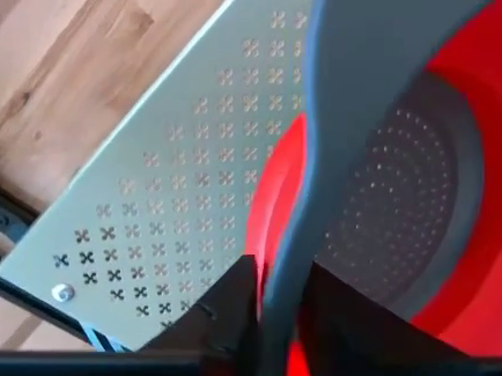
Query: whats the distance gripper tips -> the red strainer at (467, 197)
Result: 4.7 in
